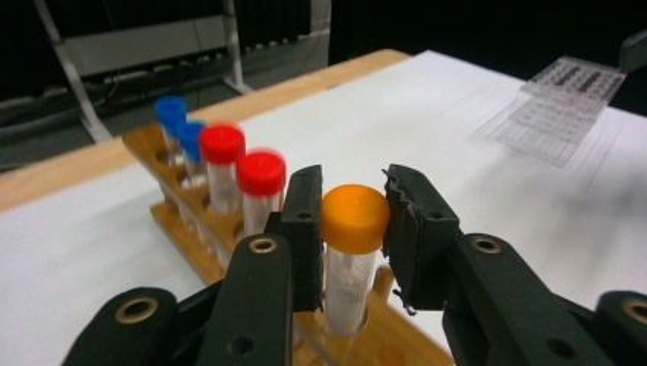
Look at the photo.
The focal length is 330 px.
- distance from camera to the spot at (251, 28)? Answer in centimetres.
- 223.3 cm
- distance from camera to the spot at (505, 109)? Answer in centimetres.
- 49.1 cm
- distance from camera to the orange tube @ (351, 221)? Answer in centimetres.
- 8.7 cm
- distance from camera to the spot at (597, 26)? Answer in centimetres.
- 80.2 cm
